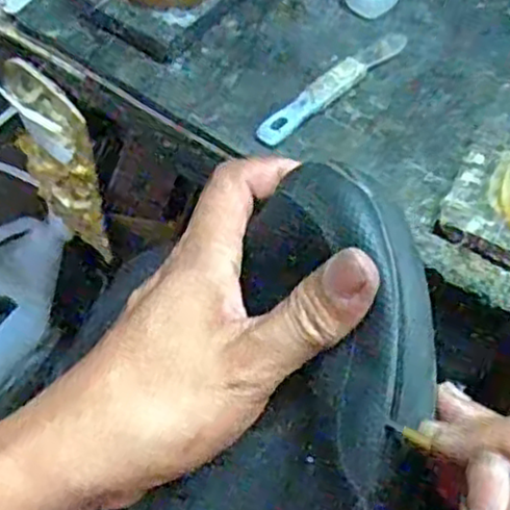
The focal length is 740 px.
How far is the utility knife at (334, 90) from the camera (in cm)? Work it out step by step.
Edges: (258, 141), (401, 34)
Real size across the line of sight ≈ 11.7 cm
Size in pixels = √((401 − 258)² + (141 − 34)²) = 179 px
Depth = focal length × real size ÷ size in pixels = 740 × 11.7 ÷ 179 = 48.4 cm
